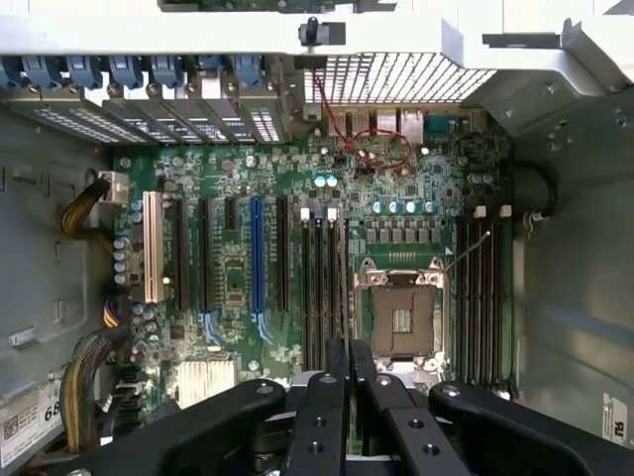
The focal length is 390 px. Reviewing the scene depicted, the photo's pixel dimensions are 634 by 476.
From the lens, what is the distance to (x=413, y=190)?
1.037ft

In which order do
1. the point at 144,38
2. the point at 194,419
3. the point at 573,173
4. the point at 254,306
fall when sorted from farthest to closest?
the point at 254,306 → the point at 573,173 → the point at 144,38 → the point at 194,419

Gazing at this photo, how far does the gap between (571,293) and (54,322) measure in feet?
1.113

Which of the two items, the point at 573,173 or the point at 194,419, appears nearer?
the point at 194,419

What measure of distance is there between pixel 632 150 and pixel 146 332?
0.347m

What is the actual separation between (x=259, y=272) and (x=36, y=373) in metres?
0.157

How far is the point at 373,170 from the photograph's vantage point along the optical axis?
30.7cm

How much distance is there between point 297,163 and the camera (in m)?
0.316

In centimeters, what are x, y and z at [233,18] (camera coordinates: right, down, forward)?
(-3.5, -9.4, 16.2)

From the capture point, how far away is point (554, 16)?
0.180 meters

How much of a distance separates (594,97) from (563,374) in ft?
0.581

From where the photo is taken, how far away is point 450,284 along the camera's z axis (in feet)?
1.052

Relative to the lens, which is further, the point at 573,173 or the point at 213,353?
the point at 213,353

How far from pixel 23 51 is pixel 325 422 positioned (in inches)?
7.38

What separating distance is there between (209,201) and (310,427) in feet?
0.820

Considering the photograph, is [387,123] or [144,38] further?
[387,123]

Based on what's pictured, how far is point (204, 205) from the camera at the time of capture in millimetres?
308

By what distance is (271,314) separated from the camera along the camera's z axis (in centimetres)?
31.9

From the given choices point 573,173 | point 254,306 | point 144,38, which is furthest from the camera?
point 254,306

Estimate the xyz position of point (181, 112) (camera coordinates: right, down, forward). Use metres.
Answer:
(-0.080, -0.078, 0.231)

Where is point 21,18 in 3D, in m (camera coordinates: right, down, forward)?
(-0.121, -0.092, 0.159)

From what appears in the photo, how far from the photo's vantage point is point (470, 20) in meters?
0.179

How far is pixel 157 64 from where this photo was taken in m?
0.188
